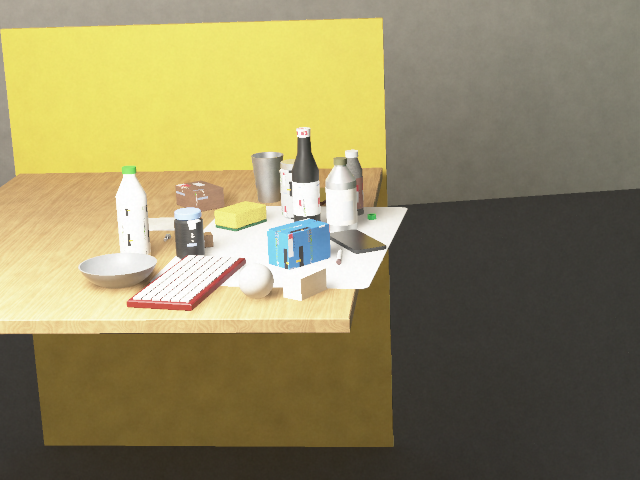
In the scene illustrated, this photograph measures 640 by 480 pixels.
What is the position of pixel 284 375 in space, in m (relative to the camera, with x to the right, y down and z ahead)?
(-0.101, 0.387, 3.639)

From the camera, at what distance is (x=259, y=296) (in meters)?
2.38

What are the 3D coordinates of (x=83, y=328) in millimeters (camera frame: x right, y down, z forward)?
(-432, 162, 2327)

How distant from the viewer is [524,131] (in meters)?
6.36

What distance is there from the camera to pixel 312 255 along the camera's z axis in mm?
2598

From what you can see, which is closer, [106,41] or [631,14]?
[106,41]

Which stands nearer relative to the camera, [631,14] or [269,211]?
[269,211]

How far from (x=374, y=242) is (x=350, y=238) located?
63 mm

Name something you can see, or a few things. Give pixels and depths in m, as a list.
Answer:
- phone (356, 241): 2.717 m
- bowl (117, 266): 2.574 m

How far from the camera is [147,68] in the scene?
3432mm

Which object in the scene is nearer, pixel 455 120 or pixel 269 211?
pixel 269 211

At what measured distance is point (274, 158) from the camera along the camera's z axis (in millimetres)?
3074

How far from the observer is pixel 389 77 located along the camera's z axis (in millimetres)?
6196

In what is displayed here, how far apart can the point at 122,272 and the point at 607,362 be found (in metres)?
2.18

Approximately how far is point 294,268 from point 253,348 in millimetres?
1092

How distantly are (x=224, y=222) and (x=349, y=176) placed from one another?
1.009 feet

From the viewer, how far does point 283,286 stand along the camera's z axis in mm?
2391

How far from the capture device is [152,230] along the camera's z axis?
9.526ft
